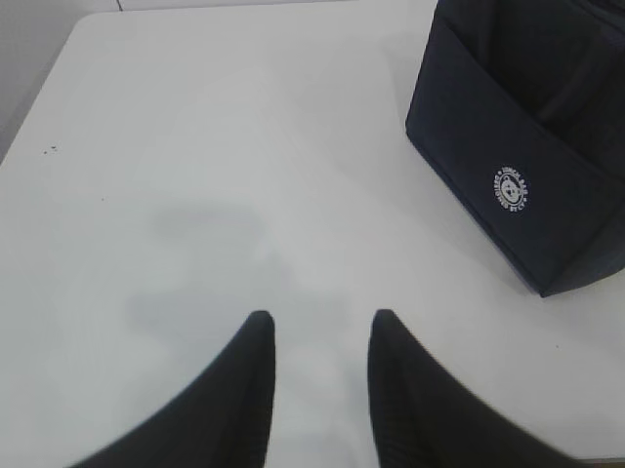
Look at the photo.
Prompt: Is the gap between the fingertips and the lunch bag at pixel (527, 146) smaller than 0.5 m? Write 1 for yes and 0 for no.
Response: 1

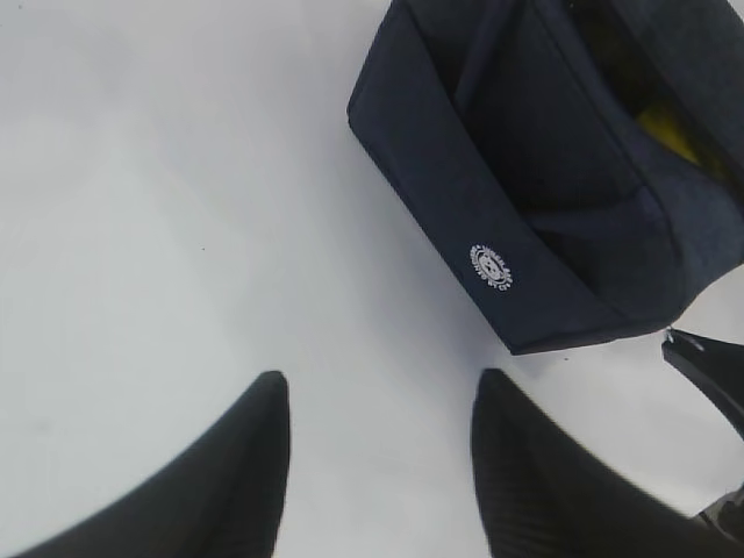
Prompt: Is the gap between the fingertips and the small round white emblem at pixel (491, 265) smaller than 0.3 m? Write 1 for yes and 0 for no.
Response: 1

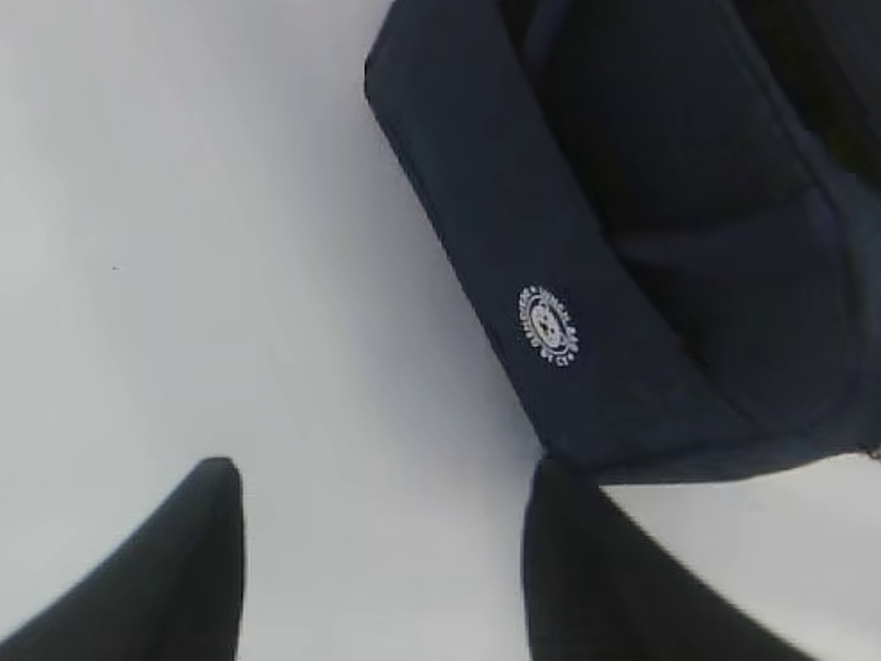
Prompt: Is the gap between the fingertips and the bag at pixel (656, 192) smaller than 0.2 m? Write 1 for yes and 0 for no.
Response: 1

